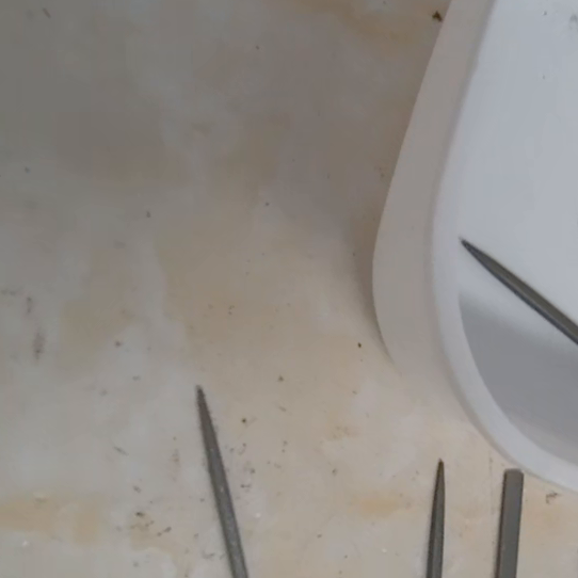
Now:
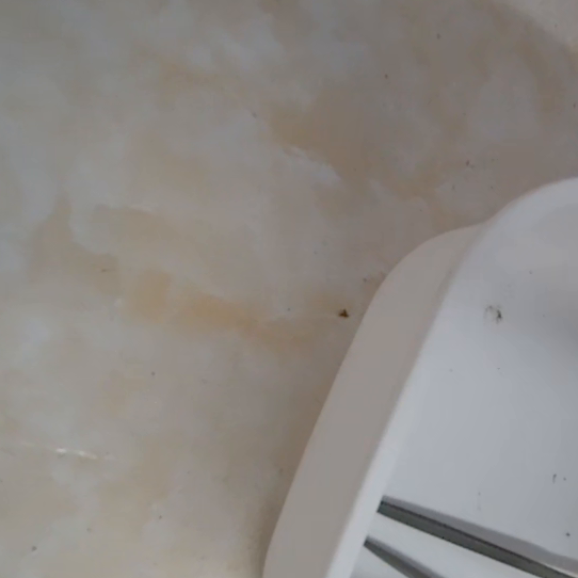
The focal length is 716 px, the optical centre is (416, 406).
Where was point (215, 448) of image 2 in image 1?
[319, 139]
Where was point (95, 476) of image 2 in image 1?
[205, 148]
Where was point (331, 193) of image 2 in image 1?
out of view
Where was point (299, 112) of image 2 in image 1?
out of view
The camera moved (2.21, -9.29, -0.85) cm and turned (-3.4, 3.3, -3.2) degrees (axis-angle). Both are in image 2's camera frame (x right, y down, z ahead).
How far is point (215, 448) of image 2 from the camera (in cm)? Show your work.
In image 1: (319, 139)
Lens distortion: small, but non-square pixels can throw off triangulation
Estimated depth ≈ 19.9 cm
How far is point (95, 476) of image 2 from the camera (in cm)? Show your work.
In image 1: (205, 148)
Lens distortion: small, but non-square pixels can throw off triangulation
Estimated depth ≈ 18.4 cm
